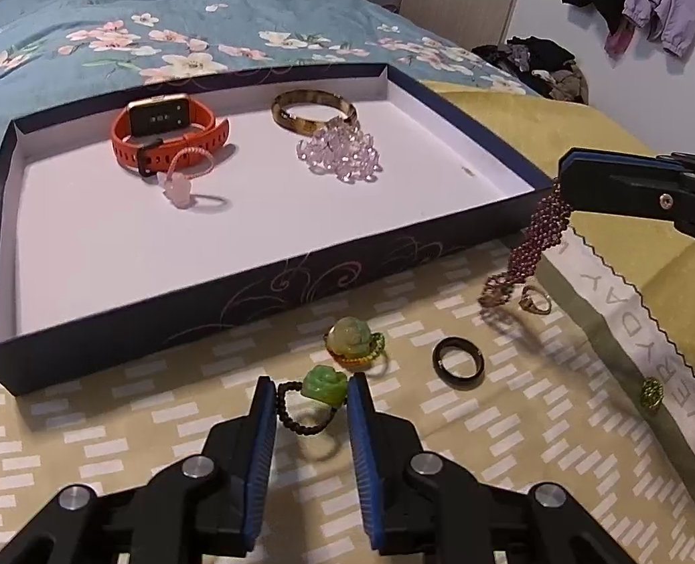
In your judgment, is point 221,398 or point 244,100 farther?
point 244,100

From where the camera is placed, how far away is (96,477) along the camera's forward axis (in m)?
0.104

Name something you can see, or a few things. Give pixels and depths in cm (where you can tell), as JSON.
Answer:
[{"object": "small green charm", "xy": [651, 393], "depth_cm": 16.1}, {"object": "green stone ring", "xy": [323, 386]}, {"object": "small gold ring", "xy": [535, 306]}, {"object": "yellow-green ring", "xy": [351, 342]}, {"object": "purple bead bracelet", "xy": [534, 245]}, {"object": "brown bangle", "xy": [313, 112]}]

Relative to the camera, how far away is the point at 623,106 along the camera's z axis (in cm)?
128.2

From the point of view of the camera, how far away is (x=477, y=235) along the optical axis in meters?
0.209

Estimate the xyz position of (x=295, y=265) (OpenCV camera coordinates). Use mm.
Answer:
(-18, -6, 146)

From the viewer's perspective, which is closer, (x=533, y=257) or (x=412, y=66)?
(x=533, y=257)

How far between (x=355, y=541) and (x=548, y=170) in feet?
1.017

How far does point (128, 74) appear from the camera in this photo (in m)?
0.409

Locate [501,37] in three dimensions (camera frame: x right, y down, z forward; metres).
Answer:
(0.802, -1.216, 1.702)

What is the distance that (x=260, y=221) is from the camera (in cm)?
19.9

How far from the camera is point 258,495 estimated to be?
0.078 m

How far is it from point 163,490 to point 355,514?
7.2 cm

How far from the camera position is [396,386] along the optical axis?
15.2cm

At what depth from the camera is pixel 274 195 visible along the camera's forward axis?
8.42 inches

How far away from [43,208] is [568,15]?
6.520 feet

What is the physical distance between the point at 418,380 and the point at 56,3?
131.2 cm

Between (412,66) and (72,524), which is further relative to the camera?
(412,66)
